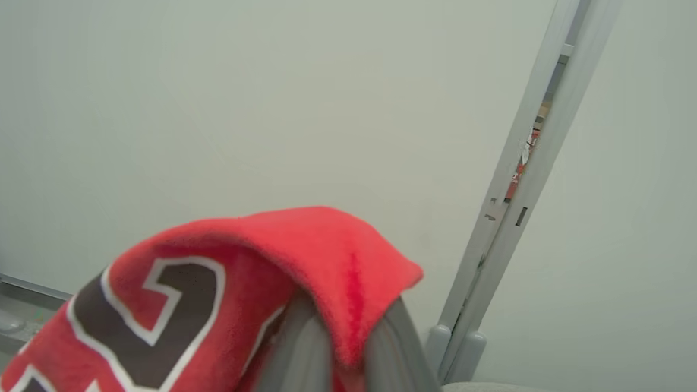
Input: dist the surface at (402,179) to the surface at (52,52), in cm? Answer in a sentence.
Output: Measured point to point, the surface at (402,179) and the surface at (52,52) are 64.4 centimeters apart.
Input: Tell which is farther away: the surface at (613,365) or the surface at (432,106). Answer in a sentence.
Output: Seen from the camera, of the surface at (613,365) and the surface at (432,106) the further one is the surface at (613,365).
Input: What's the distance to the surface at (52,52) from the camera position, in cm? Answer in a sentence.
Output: Looking through the camera, the surface at (52,52) is about 61.6 centimeters away.
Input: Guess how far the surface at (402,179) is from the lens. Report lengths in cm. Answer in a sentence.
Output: The camera sees the surface at (402,179) at a depth of 64.3 centimeters.
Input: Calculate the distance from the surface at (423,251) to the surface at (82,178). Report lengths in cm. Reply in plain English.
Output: Straight-line distance, the surface at (423,251) to the surface at (82,178): 65.7 centimeters.
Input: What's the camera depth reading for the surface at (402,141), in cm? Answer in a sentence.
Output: The z-distance from the camera to the surface at (402,141) is 62.5 centimeters.
